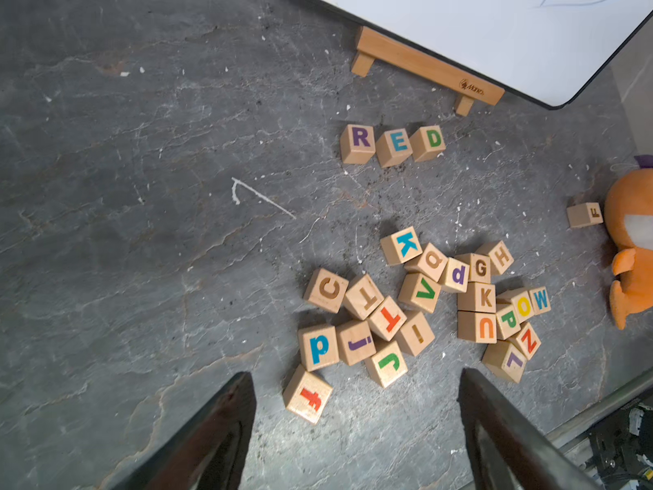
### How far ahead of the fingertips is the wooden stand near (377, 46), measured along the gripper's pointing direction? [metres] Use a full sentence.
Along the gripper's pointing direction, the wooden stand near (377, 46) lies ahead of the fingertips by 0.282 metres.

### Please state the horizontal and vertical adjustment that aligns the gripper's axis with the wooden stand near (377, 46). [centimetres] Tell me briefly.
Move 2.3 centimetres to the right and 12.3 centimetres up.

